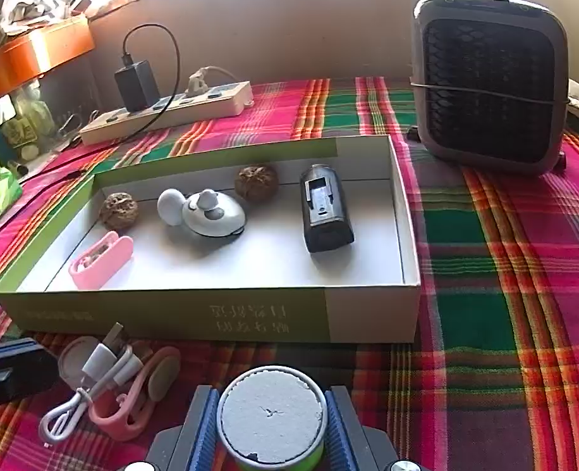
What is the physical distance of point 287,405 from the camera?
108 mm

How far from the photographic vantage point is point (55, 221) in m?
0.252

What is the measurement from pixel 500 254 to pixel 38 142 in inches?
27.26

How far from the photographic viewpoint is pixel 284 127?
0.396m

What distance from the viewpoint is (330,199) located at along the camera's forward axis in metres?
0.223

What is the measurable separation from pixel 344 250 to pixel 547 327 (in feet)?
0.389

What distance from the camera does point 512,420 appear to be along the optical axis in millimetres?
123

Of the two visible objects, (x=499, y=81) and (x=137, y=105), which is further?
(x=137, y=105)

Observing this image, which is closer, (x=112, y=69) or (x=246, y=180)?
(x=246, y=180)

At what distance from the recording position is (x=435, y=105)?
26.3cm

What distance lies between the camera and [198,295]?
16.0cm

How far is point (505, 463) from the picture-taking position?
0.110 meters

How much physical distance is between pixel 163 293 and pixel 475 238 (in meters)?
0.174

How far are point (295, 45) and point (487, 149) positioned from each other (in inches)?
16.78

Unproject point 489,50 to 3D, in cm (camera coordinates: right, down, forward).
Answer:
(13.4, -13.0, 21.8)

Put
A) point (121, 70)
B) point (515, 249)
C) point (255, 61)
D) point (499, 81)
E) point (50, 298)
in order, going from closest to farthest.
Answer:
point (50, 298) → point (515, 249) → point (499, 81) → point (121, 70) → point (255, 61)

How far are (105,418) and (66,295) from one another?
72mm

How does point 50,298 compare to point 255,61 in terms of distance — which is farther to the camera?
point 255,61

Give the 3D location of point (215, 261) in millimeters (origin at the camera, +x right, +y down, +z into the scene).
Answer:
(-44, 15, 229)

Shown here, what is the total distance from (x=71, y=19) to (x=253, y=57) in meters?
0.333

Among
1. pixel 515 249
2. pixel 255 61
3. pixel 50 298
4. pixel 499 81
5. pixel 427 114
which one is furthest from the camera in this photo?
pixel 255 61

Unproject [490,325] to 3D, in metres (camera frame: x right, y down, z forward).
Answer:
(0.095, 0.039, 0.162)

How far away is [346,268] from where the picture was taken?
20.7 cm
